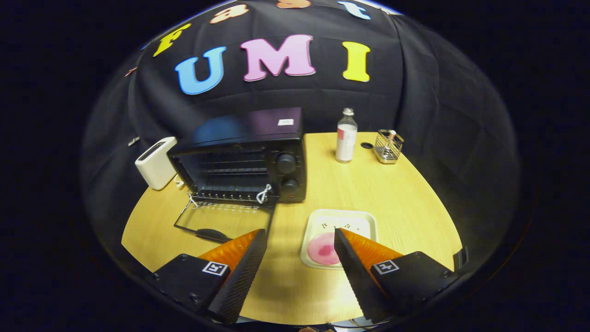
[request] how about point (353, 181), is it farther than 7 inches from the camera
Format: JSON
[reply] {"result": true}
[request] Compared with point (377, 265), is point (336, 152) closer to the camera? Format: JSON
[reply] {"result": false}
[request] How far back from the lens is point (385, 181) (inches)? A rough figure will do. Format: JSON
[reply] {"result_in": 16}
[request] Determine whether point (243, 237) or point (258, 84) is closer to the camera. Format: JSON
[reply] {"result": "point (243, 237)"}
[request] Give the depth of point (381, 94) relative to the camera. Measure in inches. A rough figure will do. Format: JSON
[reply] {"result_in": 26}
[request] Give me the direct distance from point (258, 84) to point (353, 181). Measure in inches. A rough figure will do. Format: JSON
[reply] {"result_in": 26}
